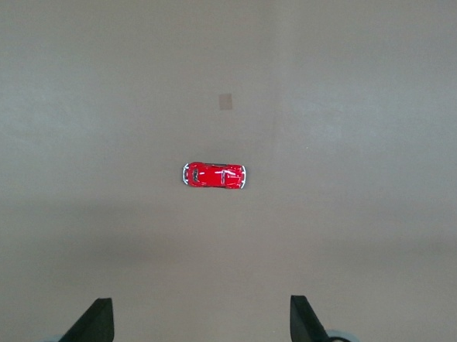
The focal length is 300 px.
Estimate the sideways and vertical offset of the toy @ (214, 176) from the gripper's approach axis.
It's 0.6 centimetres to the left and 5.2 centimetres up.
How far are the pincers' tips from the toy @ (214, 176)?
About 40.1 centimetres straight-line.
